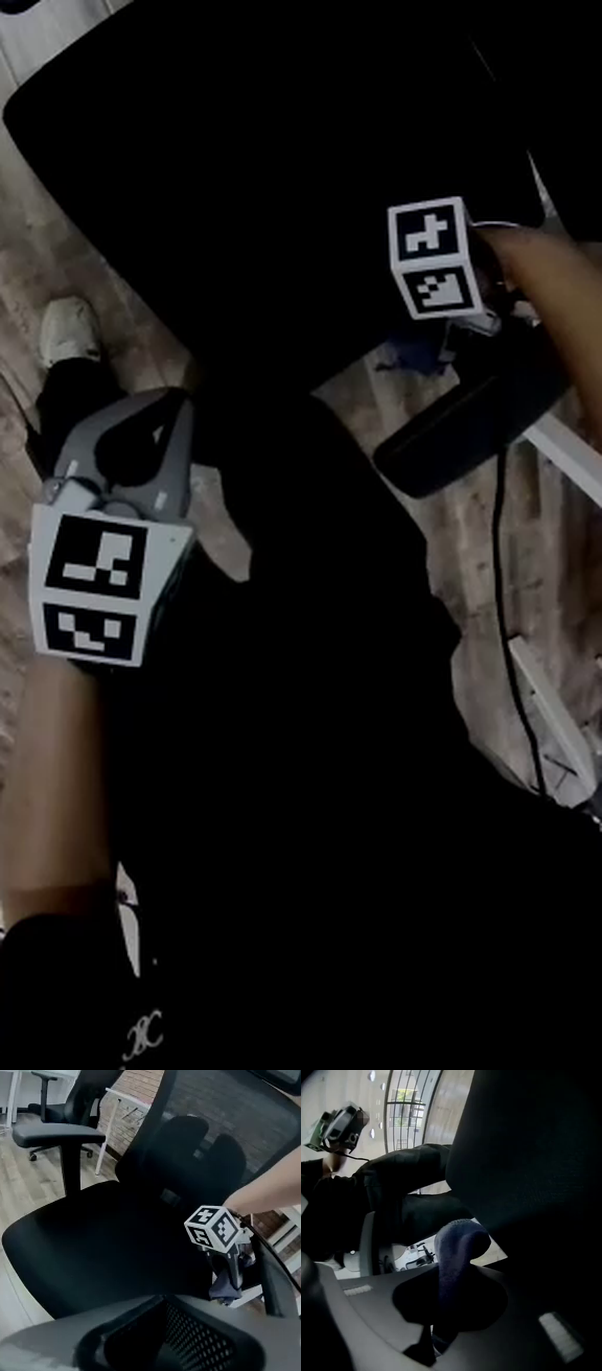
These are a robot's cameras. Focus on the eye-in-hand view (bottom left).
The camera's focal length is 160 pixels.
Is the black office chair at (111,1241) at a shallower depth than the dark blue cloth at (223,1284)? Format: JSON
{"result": false}

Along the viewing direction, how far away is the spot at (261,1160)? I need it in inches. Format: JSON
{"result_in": 15.3}

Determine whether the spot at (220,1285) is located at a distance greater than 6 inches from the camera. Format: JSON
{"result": true}

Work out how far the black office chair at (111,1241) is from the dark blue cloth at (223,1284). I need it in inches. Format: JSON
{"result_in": 11.4}

